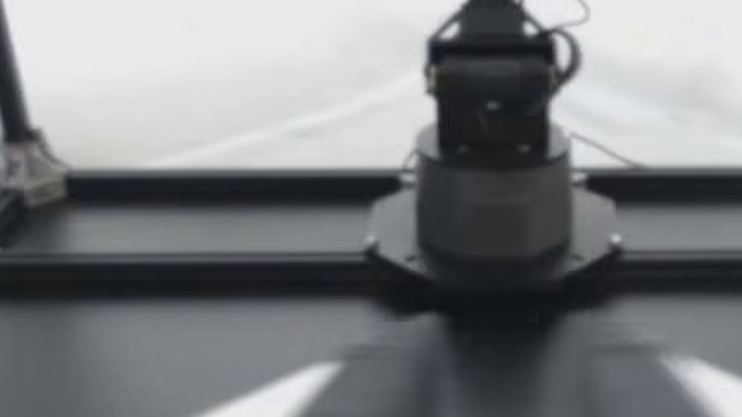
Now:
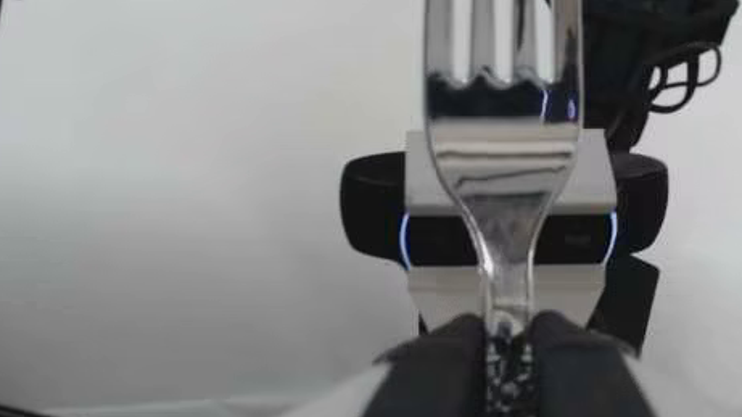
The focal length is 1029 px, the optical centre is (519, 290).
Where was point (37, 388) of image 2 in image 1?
[126, 155]
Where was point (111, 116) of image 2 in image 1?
out of view
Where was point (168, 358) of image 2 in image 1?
[220, 103]
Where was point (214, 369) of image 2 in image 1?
[261, 103]
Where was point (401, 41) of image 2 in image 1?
out of view
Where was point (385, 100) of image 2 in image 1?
out of view
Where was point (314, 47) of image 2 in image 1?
out of view
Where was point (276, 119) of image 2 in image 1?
out of view
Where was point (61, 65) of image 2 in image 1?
out of view
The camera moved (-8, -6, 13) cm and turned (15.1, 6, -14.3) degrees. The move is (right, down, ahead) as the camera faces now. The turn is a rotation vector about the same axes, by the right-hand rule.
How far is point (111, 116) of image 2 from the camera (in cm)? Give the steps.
Match in image 1: out of view, so can't triangulate
Estimated depth ≈ 81.4 cm
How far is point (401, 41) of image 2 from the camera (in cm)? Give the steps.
Match in image 1: out of view, so can't triangulate
Estimated depth ≈ 82.9 cm
